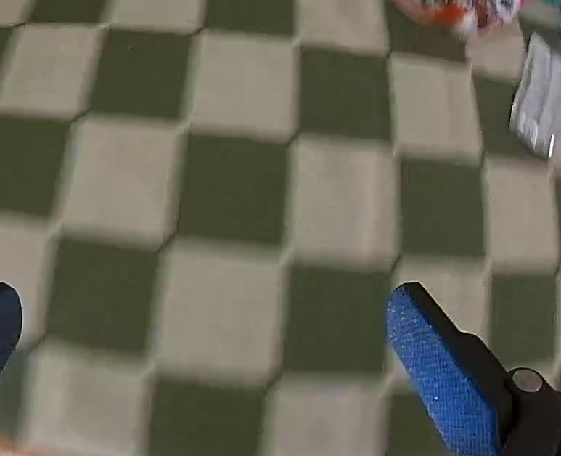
Input: Under 0.052 m from the camera, the surface at (x=483, y=365)?
a. Yes
b. No
Output: b
Input: How far from the camera would you say the surface at (x=450, y=281) is?
a. 0.300 m
b. 0.427 m
Output: a
Input: Depth of the surface at (x=455, y=1) from the viewer?
a. 0.699 m
b. 0.491 m
c. 0.345 m
Output: c
Input: Find the depth of the surface at (x=328, y=154).
a. 0.160 m
b. 0.306 m
Output: b
Input: What is the direct line distance between the surface at (x=483, y=365) and the surface at (x=36, y=147)?
a. 0.298 m
b. 0.647 m
Output: a
Input: How far apart, point to point, are the surface at (x=328, y=154) and the surface at (x=162, y=64)?
a. 0.305 m
b. 0.093 m
c. 0.205 m
d. 0.138 m
Output: d
Input: Say the depth of the surface at (x=36, y=147).
a. 0.275 m
b. 0.161 m
Output: a
